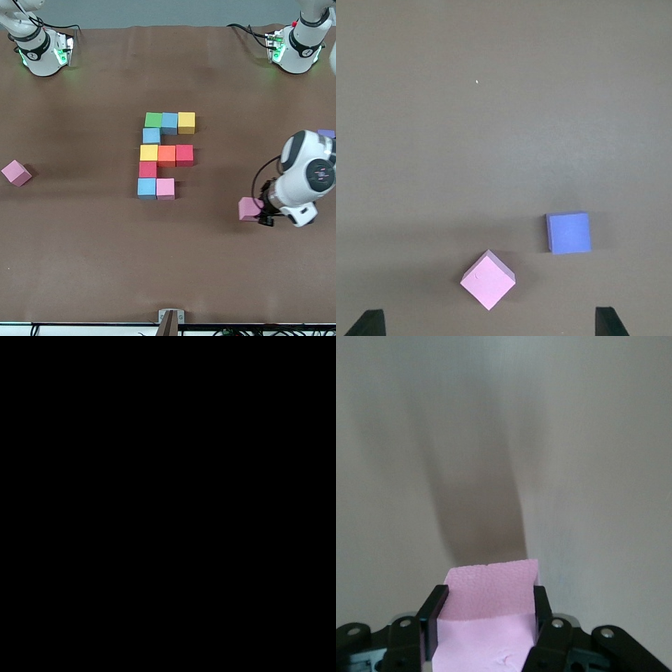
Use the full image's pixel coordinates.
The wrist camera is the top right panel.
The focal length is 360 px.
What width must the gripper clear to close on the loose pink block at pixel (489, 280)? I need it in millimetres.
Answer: 67 mm
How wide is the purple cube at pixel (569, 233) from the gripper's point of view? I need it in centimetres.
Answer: 6.6 cm
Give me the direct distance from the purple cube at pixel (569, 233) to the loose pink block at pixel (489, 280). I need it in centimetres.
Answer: 14.2 cm
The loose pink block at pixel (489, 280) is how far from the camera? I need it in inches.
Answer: 21.5 in
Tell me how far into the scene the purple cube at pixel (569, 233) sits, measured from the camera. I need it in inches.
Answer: 21.4 in
